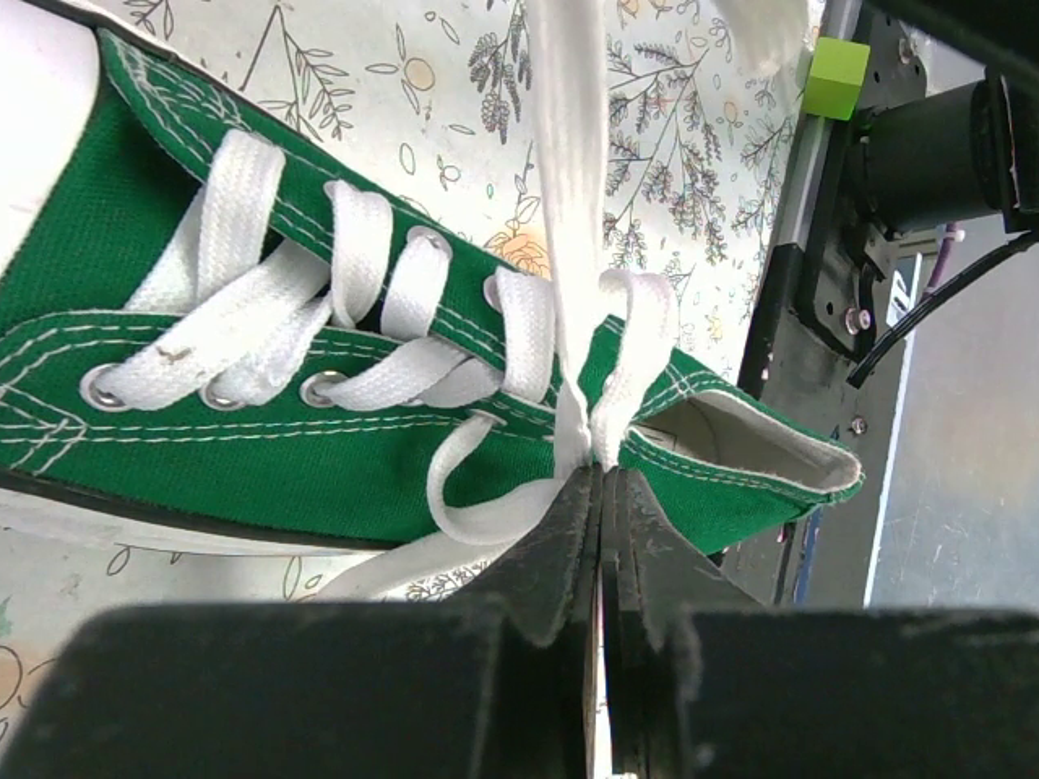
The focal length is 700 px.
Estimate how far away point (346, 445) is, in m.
0.146
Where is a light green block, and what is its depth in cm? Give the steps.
Position in the image: (840, 55)
Endpoints: (808, 73), (861, 84)
Size in pixels = sqrt((861 - 808)^2 + (84 - 73)^2) = 54 px
Real size: about 2.5 cm
Distance from the camera = focal length * real size / size in pixels = 700 * 2.5 / 54 = 32.4 cm
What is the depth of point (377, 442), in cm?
14.9
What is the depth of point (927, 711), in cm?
3.0
